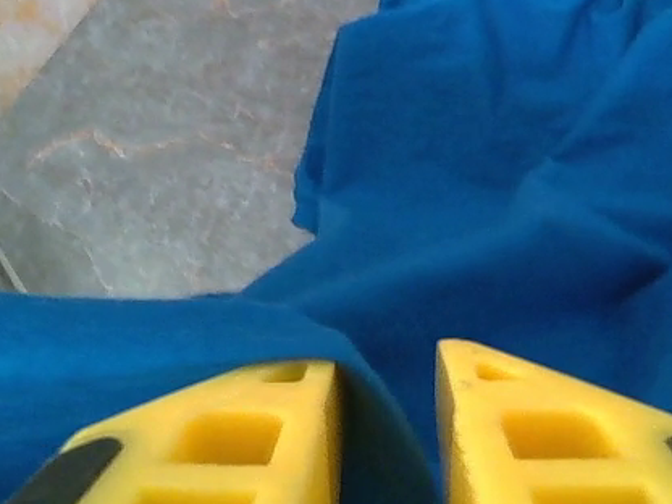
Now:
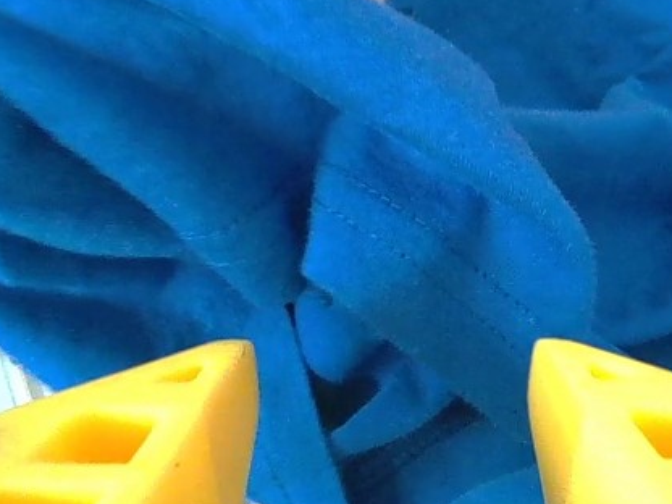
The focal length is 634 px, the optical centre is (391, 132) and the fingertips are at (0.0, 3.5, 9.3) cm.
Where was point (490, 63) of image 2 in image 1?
[411, 181]
